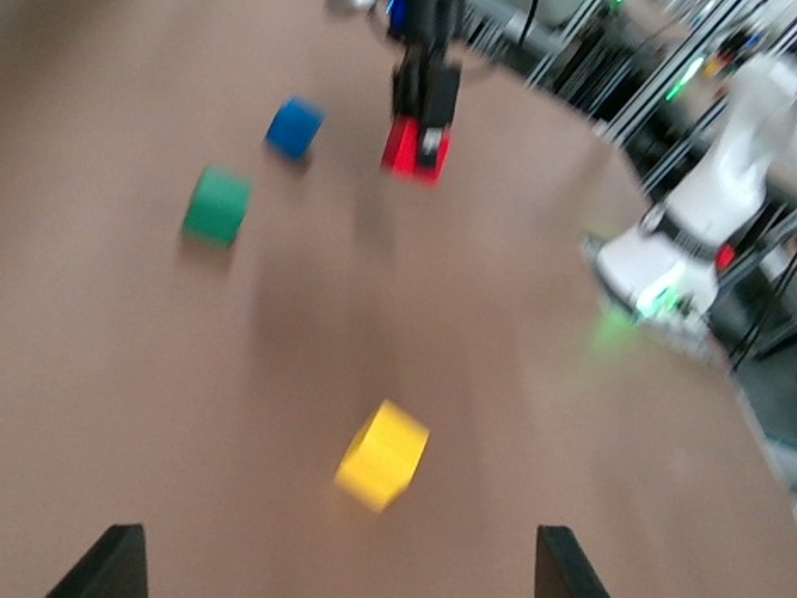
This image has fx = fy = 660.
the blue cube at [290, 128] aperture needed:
5 cm
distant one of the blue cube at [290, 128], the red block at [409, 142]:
the blue cube
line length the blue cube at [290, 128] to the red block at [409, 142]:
22 cm
